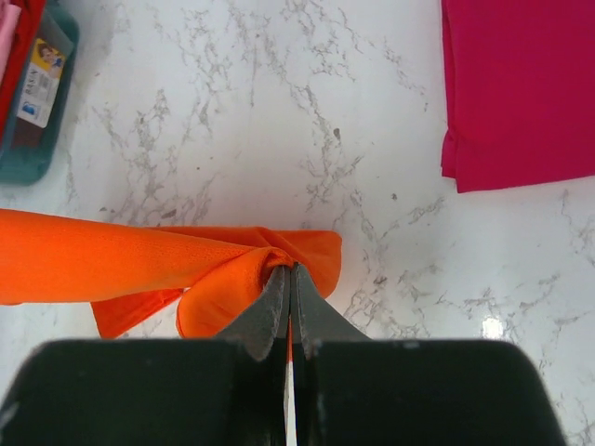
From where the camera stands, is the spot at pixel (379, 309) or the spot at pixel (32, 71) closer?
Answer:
the spot at pixel (379, 309)
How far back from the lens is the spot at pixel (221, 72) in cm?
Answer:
47.3 cm
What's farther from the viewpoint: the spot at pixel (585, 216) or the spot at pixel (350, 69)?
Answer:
the spot at pixel (350, 69)
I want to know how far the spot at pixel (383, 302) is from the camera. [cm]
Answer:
34.8 cm
